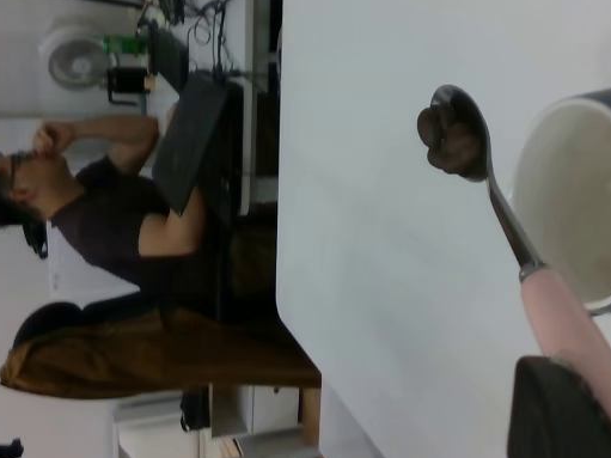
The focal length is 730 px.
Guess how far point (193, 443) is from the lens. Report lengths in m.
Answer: 3.53 m
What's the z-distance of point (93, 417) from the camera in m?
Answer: 3.40 m
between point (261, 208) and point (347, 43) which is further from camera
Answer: point (261, 208)
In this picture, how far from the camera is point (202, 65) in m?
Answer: 1.59 m
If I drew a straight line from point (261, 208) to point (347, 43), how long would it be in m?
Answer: 0.74 m
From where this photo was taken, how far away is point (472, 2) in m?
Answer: 0.48 m
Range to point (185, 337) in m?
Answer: 2.06 m
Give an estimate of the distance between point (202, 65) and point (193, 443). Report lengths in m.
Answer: 2.40 m
